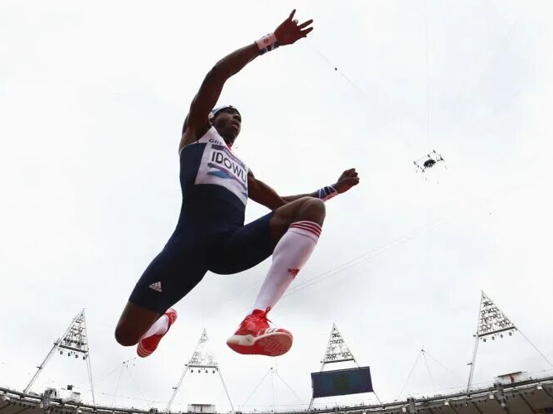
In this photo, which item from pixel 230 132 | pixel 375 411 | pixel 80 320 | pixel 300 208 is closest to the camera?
pixel 300 208

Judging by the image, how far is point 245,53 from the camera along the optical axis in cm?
376

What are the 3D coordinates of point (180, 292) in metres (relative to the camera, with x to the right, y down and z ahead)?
(-0.84, 0.74, 3.78)

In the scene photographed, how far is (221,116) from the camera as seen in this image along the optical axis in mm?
4460

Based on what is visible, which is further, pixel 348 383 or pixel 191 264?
pixel 348 383

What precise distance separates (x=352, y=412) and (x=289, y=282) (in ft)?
113

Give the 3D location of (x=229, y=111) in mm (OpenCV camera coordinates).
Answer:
(-481, -931, 4524)

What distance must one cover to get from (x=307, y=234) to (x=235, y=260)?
71cm

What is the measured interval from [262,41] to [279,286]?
6.47 feet

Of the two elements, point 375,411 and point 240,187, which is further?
point 375,411

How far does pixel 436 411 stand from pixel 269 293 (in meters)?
34.8

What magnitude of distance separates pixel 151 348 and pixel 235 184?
1834mm

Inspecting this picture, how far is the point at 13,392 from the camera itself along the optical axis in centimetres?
2642

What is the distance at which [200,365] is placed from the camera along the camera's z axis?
33.0 metres

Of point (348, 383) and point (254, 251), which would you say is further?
point (348, 383)

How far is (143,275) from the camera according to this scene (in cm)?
373

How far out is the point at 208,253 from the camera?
3.75 metres

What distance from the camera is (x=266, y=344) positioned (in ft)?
10.9

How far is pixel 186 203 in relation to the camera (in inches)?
158

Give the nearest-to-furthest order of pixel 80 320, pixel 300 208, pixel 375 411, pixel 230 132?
pixel 300 208 → pixel 230 132 → pixel 80 320 → pixel 375 411

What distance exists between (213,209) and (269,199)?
1125mm

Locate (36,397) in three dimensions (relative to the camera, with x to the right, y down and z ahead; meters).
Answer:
(-15.71, 12.40, 27.53)

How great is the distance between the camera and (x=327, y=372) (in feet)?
114
